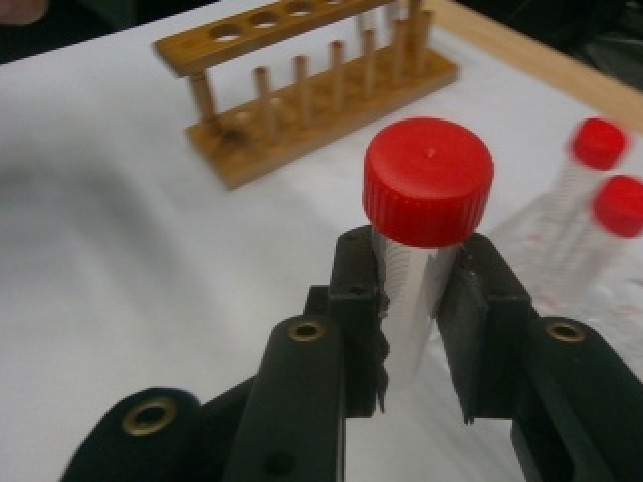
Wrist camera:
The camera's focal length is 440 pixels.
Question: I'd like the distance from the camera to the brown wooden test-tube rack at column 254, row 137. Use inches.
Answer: 13.0 inches.

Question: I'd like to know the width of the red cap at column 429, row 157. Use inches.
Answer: 0.7 inches.

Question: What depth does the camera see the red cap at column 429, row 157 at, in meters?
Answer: 0.058 meters.

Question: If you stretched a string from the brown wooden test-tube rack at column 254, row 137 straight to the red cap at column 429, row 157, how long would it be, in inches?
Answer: 11.6 inches.

